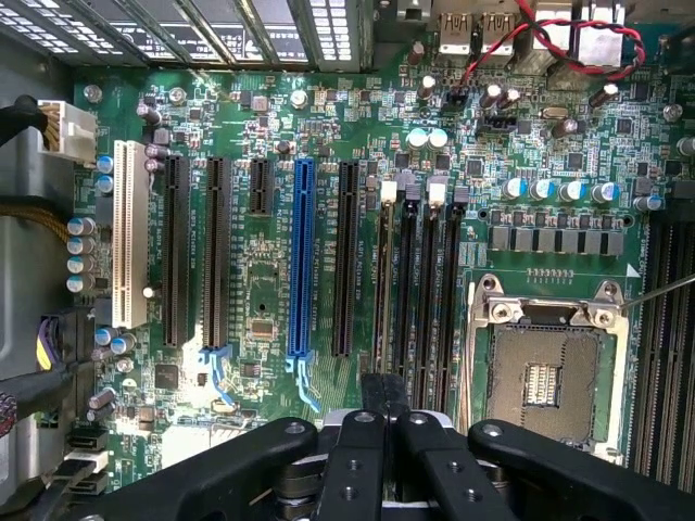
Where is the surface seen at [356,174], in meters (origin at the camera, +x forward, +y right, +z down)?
(0.192, 0.005, -0.041)

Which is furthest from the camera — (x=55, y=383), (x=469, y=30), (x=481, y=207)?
(x=481, y=207)

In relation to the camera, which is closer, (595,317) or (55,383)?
(55,383)

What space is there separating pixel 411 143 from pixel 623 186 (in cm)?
10.0

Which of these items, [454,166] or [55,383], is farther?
[454,166]

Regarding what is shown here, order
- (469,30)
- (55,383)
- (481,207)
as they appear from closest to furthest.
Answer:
(55,383), (469,30), (481,207)

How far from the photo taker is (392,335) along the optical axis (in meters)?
0.202

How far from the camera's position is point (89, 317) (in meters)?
0.201

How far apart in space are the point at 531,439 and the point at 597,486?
0.063 feet

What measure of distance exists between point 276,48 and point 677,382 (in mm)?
241

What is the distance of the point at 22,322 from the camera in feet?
0.616

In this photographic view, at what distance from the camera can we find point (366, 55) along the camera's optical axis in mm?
184

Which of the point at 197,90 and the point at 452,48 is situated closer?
the point at 452,48

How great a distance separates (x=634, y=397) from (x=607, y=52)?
154mm

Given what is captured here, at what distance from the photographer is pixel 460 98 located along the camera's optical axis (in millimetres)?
178

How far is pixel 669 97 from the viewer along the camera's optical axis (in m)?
0.192

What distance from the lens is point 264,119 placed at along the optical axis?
19.9 cm

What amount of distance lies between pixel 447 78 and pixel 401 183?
0.053 metres

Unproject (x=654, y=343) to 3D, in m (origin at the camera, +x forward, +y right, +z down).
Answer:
(0.195, 0.142, 0.036)

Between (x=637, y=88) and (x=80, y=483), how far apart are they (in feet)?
1.055

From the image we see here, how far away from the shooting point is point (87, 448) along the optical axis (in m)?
0.206

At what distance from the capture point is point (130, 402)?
211 mm

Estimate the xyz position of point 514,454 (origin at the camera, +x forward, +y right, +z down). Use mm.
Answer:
(94, 37, 42)
